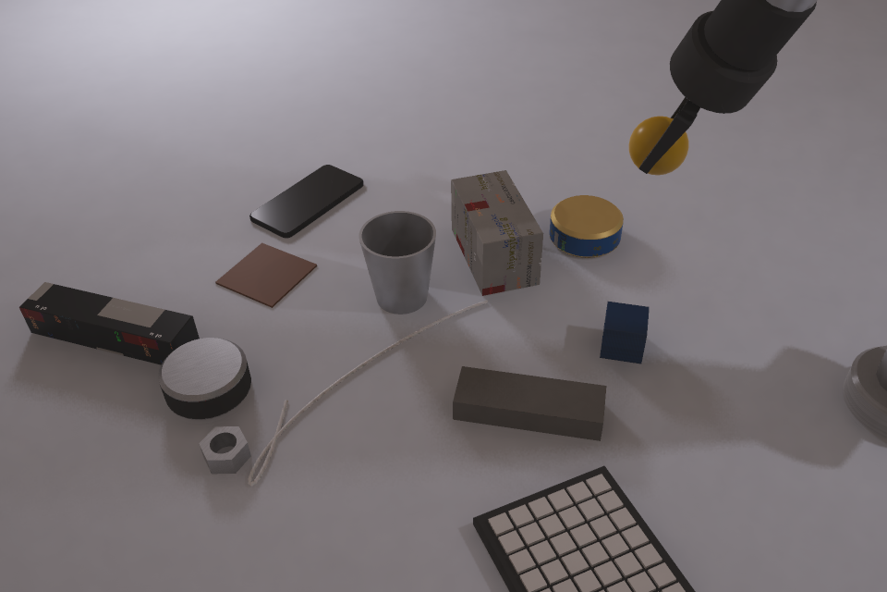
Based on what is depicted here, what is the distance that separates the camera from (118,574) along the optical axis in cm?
70.2

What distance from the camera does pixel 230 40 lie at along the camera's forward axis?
1446 millimetres

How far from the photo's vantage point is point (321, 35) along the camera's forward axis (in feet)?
4.767

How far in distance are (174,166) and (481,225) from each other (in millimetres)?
483

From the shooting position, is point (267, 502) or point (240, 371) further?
point (240, 371)

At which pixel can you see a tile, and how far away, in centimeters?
(266, 275), 97.9 centimeters

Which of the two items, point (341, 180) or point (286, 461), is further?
point (341, 180)

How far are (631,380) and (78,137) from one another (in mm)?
860

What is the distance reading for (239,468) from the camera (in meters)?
0.779

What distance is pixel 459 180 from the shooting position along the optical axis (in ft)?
3.240

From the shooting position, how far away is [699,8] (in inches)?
59.19

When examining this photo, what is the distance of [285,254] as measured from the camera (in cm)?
100.6

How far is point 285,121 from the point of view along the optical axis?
4.073 feet

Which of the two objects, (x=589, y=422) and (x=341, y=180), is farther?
(x=341, y=180)

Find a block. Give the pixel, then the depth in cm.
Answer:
[625, 332], 84.3 cm

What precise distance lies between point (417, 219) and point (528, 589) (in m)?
0.412

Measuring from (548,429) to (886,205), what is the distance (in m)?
0.575

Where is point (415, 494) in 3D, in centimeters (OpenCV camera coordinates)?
(-2.5, 17.6, 75.5)

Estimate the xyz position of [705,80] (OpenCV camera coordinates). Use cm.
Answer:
(22.7, -18.7, 73.8)
